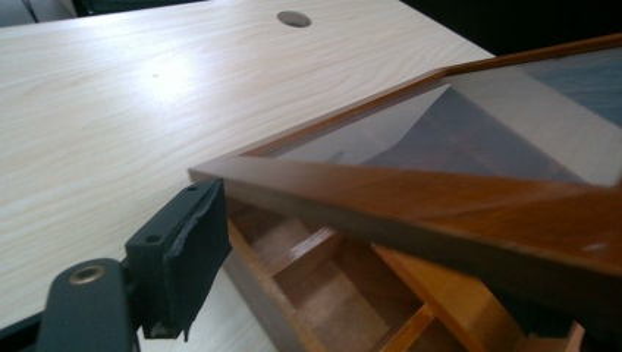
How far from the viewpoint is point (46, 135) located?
24.6 cm

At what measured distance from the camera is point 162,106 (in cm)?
29.1

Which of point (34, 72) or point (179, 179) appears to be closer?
point (179, 179)

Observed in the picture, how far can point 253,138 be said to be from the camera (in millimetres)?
287

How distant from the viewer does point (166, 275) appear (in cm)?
6.3

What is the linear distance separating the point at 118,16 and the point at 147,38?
0.056 metres

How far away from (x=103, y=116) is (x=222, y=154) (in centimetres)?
10.7

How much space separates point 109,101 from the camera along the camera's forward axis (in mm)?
281

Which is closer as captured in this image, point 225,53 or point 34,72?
point 34,72

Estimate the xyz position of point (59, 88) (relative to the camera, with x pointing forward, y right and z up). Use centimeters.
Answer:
(28.0, -22.3, 7.8)

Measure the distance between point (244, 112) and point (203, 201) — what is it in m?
0.240

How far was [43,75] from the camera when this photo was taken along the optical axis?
28.6cm

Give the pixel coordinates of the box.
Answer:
(440,213)

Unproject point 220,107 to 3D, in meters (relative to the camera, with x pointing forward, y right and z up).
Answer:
(0.304, -0.086, 0.066)

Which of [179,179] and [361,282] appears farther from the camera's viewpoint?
[179,179]

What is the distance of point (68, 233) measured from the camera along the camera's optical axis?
0.662 ft

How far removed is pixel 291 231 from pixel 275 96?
0.161 m

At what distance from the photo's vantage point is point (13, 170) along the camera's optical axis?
22.2cm
